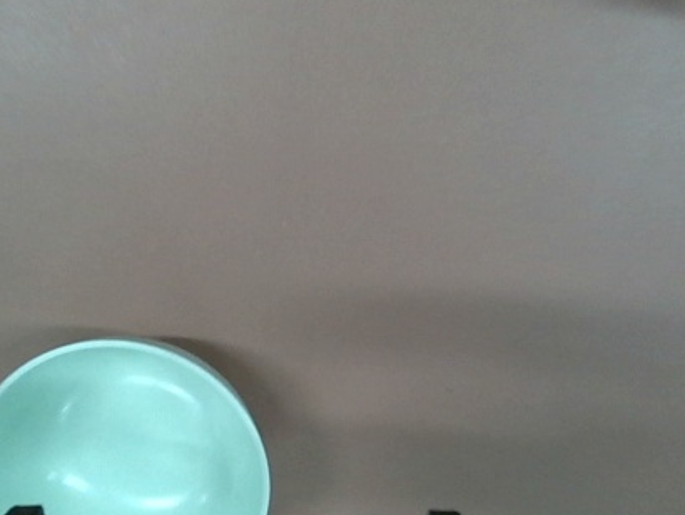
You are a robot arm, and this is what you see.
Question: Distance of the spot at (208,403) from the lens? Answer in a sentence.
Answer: The spot at (208,403) sits about 31.4cm away.

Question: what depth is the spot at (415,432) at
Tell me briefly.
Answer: 33.1cm.

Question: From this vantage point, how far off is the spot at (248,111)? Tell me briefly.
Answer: 30.1cm or so.

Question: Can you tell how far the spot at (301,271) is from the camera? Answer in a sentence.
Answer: The depth is 31.4cm.

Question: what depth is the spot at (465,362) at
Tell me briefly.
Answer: Depth: 32.7cm.

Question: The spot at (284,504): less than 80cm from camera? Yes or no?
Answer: Yes

